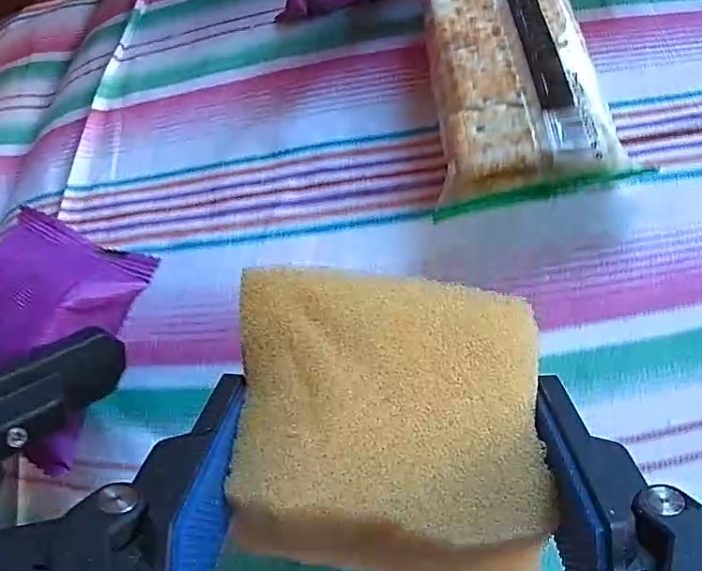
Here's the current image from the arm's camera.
sensor-to-point (435, 552) distance (inches) ... 4
point (477, 177) depth (from camera) (inches) ... 6
range delta point (219, 130) minus point (593, 211) (inches) ... 2
camera range to point (70, 561) (inches) ... 3
3D dist point (219, 130) to point (593, 211) (inches) ... 5
spatial distance point (165, 538) to point (477, 177) (inches) ... 4
dist point (470, 388) to point (70, 561) (inches) ... 3
